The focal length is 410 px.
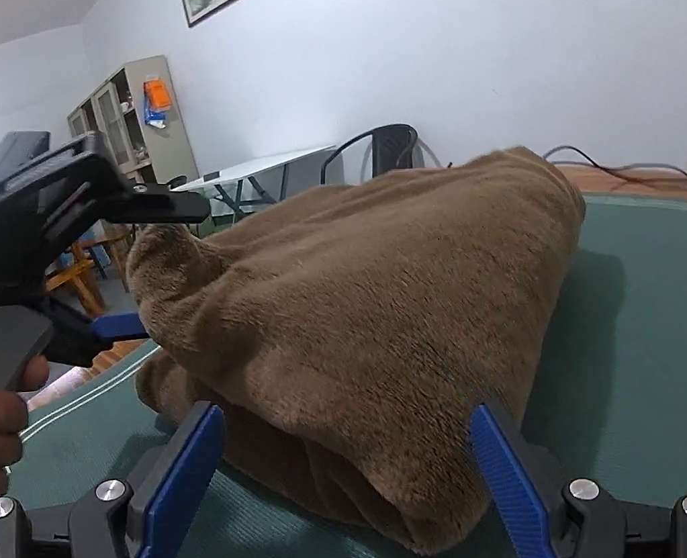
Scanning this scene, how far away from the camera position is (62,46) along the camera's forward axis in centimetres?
321.6

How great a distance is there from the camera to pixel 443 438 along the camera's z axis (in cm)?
11.5

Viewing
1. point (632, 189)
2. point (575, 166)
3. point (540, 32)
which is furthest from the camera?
point (540, 32)

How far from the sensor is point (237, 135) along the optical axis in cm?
289.8

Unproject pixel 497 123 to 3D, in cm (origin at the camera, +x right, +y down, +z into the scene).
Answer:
(75.5, -77.6, 184.8)

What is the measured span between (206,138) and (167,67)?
0.77m

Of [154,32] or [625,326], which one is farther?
[154,32]

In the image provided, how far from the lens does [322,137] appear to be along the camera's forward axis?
2.50 m

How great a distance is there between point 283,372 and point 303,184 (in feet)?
8.21

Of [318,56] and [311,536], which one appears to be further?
[318,56]

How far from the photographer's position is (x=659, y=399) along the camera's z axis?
15.7cm

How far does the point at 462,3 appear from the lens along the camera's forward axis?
1.63m

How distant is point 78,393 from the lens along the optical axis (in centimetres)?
28.8

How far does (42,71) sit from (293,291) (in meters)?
4.90

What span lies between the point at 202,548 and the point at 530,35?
208.8cm

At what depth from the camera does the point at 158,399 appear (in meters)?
0.22

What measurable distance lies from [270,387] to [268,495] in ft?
0.24

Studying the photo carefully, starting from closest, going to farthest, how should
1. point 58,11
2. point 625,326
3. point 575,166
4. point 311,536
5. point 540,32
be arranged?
1. point 311,536
2. point 625,326
3. point 575,166
4. point 540,32
5. point 58,11

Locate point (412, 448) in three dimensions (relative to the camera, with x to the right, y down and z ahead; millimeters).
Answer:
(20, 50, 113)

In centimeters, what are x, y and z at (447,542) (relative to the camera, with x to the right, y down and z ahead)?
(3.3, 8.2, 10.8)

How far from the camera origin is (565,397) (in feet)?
0.60

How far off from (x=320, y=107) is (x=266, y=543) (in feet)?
8.33

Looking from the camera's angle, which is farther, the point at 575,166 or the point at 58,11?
the point at 58,11
